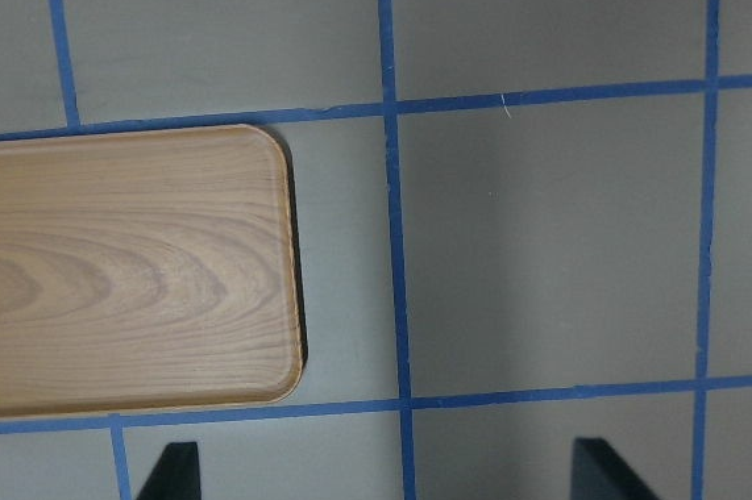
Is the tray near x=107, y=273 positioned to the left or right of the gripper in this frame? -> left
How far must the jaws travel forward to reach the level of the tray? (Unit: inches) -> 12.9 inches
